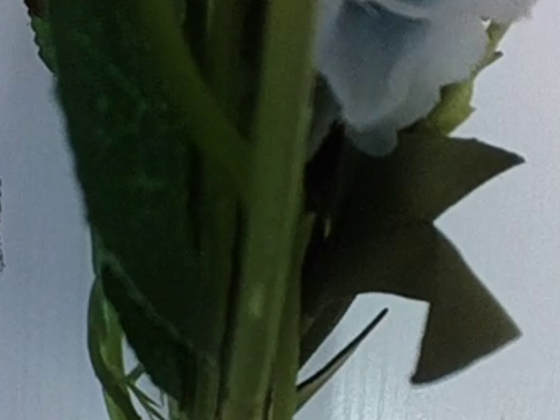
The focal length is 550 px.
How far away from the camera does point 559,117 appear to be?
154mm

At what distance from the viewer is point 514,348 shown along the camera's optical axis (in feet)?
0.491

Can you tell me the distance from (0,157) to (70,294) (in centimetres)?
4.6

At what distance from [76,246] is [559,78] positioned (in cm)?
15.4

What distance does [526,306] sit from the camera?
0.494ft

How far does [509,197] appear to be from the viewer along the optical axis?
152 millimetres

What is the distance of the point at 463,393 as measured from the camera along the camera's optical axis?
14.8cm

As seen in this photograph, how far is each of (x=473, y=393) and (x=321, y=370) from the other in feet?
0.152

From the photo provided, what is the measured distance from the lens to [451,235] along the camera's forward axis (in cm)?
15.1

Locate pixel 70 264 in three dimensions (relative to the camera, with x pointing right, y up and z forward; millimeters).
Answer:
(-59, -15, 146)

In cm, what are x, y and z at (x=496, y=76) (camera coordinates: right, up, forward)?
(6.6, 3.9, 15.4)

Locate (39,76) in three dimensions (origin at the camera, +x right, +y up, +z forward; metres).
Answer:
(-0.071, 0.040, 0.149)

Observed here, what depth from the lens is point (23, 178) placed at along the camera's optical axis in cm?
14.7

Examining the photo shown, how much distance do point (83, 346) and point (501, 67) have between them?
0.148 m

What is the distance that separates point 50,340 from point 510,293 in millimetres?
134

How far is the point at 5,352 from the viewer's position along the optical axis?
0.144 m

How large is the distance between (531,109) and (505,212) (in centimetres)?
3.3

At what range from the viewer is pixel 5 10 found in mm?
150
